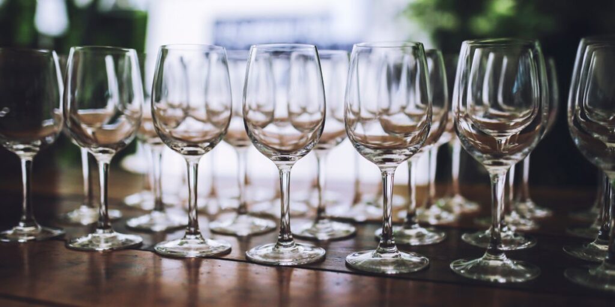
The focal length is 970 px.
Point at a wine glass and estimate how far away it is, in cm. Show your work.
Position in the image: (500, 131)
Endpoints: (494, 282), (502, 39)
Apparent span = sqrt((502 - 494)^2 + (282 - 39)^2) = 243 px
Real span ≈ 20.4 cm
Distance = focal length * real span / apparent span = 970 * 20.4 / 243 = 81.4 cm
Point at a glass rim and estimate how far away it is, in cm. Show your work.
Position in the image: (501, 42)
Endpoints: (463, 42), (538, 42)
Apparent span = 538 - 463 = 75 px
Real span ≈ 6.4 cm
Distance = focal length * real span / apparent span = 970 * 6.4 / 75 = 82.8 cm
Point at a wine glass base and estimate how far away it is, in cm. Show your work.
Position in the image: (495, 270)
Endpoints: (450, 265), (539, 272)
Apparent span = sqrt((539 - 450)^2 + (272 - 265)^2) = 89 px
Real span ≈ 7.3 cm
Distance = focal length * real span / apparent span = 970 * 7.3 / 89 = 79.6 cm
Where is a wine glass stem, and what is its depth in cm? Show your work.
Position in the image: (496, 211)
Endpoints: (494, 256), (498, 170)
Apparent span = sqrt((498 - 494)^2 + (256 - 170)^2) = 86 px
Real span ≈ 7.3 cm
Distance = focal length * real span / apparent span = 970 * 7.3 / 86 = 82.3 cm
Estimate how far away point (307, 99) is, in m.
0.849
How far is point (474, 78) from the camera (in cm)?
81.3
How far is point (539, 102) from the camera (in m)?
0.812
